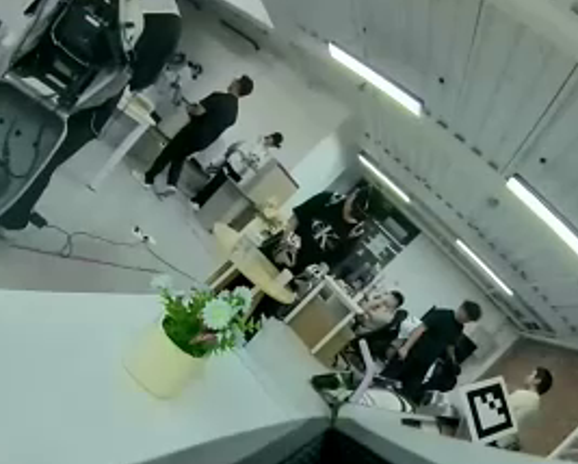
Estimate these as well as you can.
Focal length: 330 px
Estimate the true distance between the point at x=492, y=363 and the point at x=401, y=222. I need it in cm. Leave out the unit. 249.2
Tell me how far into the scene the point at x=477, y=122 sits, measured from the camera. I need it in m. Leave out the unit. 2.724
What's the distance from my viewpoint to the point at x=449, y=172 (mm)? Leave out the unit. 3744
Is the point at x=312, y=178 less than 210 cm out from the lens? No.
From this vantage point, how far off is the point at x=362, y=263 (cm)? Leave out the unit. 438.8
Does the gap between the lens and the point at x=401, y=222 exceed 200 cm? Yes.
